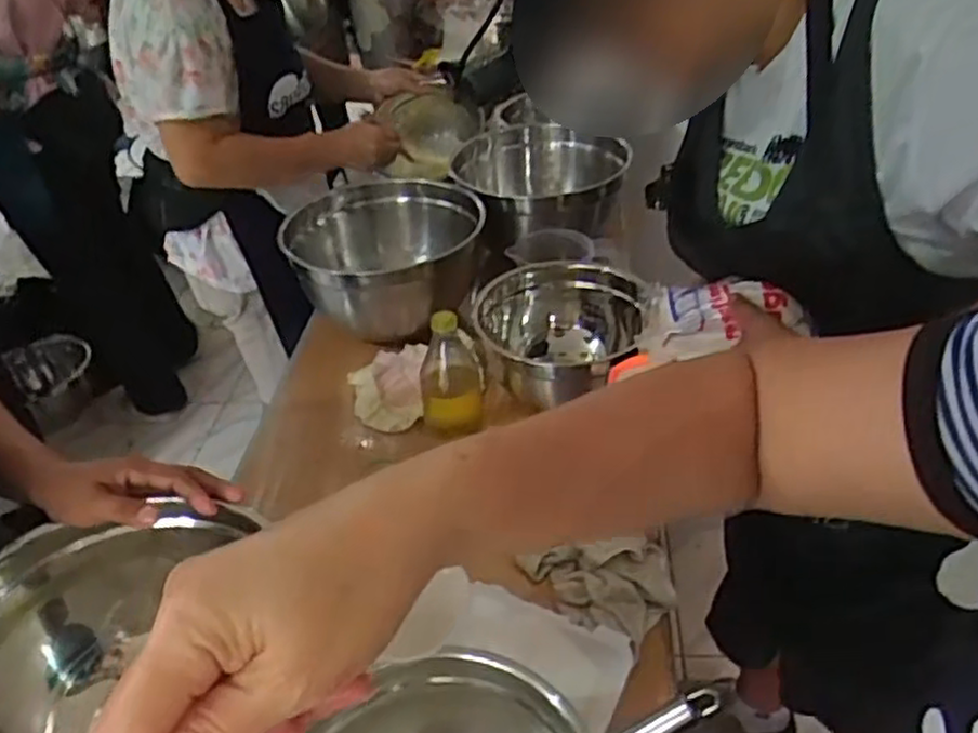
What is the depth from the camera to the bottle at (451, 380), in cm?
86.5
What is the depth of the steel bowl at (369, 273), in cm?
104.1
